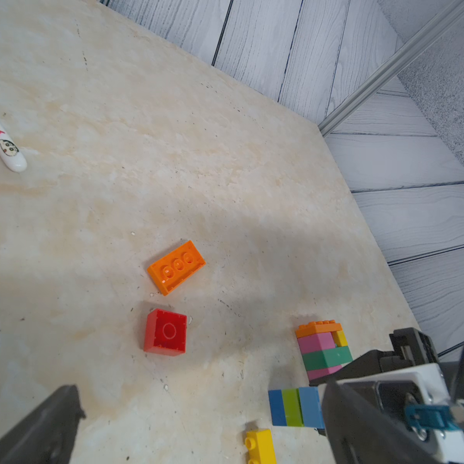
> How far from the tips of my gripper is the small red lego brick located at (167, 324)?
roughly 136 mm
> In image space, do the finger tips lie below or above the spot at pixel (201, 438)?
The finger tips appear above the spot at pixel (201, 438) in the image.
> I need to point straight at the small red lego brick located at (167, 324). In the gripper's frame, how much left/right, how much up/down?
Aligning the claw with the small red lego brick located at (167, 324) in the gripper frame takes 25 mm to the left and 73 mm down.
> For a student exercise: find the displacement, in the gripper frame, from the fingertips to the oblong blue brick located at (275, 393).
The fingertips need to go 84 mm to the right, 165 mm down and 116 mm forward.
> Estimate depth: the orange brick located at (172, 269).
Its depth is about 265 mm.
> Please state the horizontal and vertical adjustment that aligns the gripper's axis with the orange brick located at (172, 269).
The alignment correction needed for the orange brick located at (172, 269) in the gripper's frame is 23 mm to the left and 52 mm down.
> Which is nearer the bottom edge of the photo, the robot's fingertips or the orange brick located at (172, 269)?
The robot's fingertips are nearer the bottom of the photo than the orange brick located at (172, 269).
